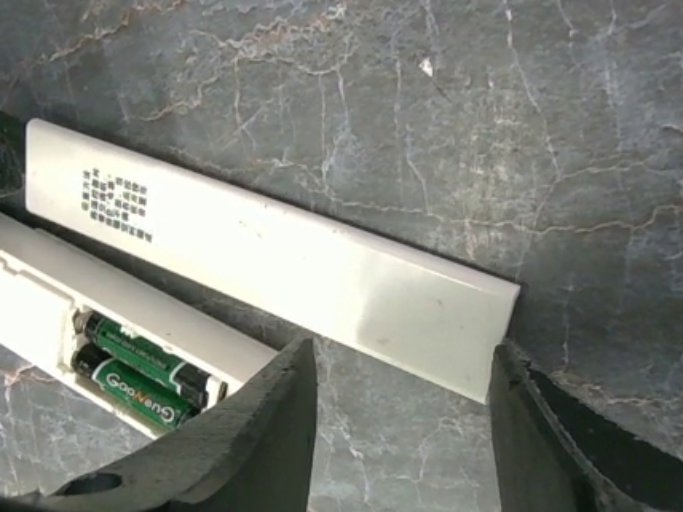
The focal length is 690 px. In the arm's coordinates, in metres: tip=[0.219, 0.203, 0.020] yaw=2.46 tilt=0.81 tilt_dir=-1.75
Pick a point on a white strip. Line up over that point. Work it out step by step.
White strip: pixel (377, 295)
Spot straight below the gripper: (419, 342)
Error right in the image ≈ -0.011 m
Error up in the image ≈ 0.009 m
Image right, in the arm's axes = (cos(yaw), sin(yaw)) = (cos(2.46), sin(2.46)) = (-0.777, 0.630)
Image up, in the arm's axes = (-sin(yaw), cos(yaw)) = (-0.630, -0.777)
Move = error right * image right + error up * image up = -0.011 * (-0.777, 0.630) + 0.009 * (-0.630, -0.777) = (0.003, -0.014) m
Goal = tip + move = (0.219, 0.203) + (0.003, -0.014) = (0.222, 0.189) m
Length of the move = sqrt(0.003^2 + (-0.014)^2) = 0.014 m
Lined up before moving (within 0.02 m)? 0.014 < 0.02, so yes
